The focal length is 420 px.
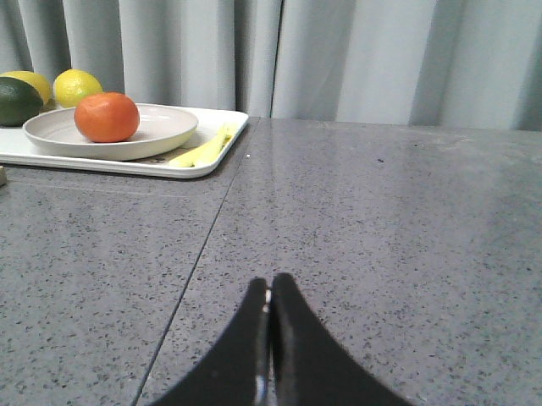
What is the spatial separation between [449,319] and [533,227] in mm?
173

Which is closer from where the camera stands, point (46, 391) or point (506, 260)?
point (46, 391)

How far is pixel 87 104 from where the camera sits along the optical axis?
485mm

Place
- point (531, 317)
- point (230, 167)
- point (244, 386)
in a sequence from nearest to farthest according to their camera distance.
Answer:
1. point (244, 386)
2. point (531, 317)
3. point (230, 167)

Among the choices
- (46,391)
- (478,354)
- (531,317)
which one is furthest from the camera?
(531,317)

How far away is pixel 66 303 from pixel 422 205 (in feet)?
1.01

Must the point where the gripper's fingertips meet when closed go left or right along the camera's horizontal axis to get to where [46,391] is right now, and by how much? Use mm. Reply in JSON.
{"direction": "left", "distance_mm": 105}

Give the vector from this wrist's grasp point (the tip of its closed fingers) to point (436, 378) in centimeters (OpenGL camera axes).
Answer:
(8.0, -6.0, -9.2)

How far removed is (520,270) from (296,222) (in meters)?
0.17

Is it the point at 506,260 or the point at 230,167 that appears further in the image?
the point at 230,167

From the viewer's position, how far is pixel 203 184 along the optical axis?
423 millimetres

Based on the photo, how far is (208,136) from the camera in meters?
0.57

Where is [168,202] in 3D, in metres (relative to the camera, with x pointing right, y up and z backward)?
(-0.092, -0.009, -0.381)

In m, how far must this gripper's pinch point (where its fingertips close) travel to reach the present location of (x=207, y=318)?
0.14

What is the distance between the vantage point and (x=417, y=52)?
25.63 inches

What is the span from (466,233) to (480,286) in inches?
3.03

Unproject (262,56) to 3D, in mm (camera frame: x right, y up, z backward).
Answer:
(-9, 220, -672)

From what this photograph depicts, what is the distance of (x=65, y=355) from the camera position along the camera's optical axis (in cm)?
21.2

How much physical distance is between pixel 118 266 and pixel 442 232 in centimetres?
25.5

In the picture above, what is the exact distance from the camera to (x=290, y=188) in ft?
1.40

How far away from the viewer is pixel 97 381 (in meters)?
0.20

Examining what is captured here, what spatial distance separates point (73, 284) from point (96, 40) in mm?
575

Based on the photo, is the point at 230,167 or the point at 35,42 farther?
the point at 35,42

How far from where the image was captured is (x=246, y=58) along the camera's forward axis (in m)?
0.69

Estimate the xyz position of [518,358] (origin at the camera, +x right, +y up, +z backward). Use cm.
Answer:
(13.2, -8.7, -22.2)

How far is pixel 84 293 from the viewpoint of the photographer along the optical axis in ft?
0.84

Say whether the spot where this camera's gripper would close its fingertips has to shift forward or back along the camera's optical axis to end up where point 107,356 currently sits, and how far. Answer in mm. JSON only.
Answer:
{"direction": "forward", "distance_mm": 96}
